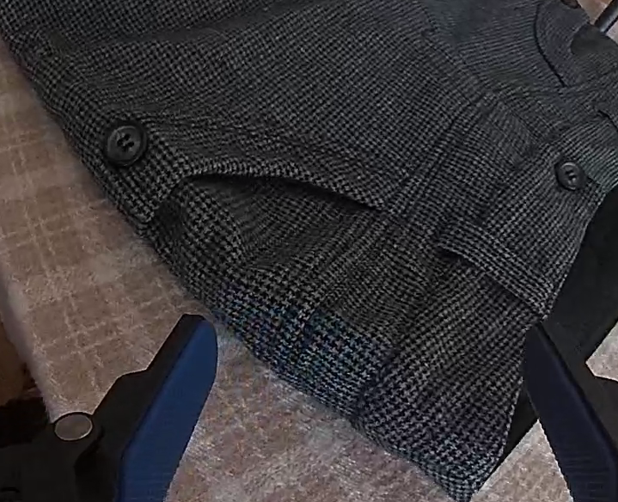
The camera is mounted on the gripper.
### Compare the depth of the surface at <607, 133> and the surface at <358, 173>; which is closer to the camera?
the surface at <358, 173>

### How far does the surface at <347, 363> sit from the surface at <607, 133>?
10.3 inches

### How far from the camera would you say the surface at <347, 363> is?
6.4 inches

### Tell me if the surface at <55, 253> is beyond 4 inches from the camera. (Y/N)
Y

### Depth comparison between the surface at <301, 266> and the surface at <617, 91>: which is farther?
the surface at <617, 91>

